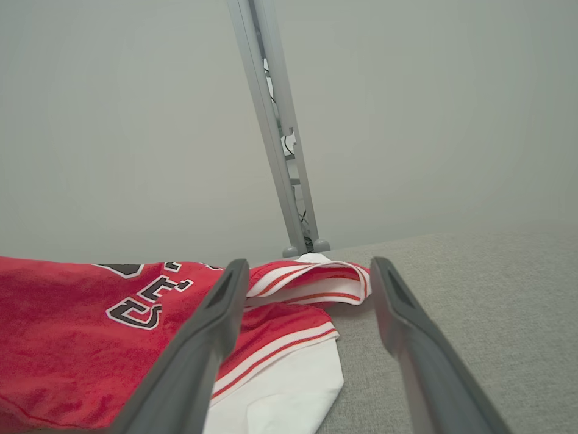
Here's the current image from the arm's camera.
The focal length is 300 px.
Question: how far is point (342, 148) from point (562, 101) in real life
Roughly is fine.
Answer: 17 in.

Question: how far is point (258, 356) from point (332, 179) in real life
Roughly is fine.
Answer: 19 in.

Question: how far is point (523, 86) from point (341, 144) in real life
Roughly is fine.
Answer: 14 in.

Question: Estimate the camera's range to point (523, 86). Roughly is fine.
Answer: 21 in.

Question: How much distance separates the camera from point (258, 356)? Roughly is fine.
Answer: 9 in.

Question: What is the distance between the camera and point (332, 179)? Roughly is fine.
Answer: 25 in.

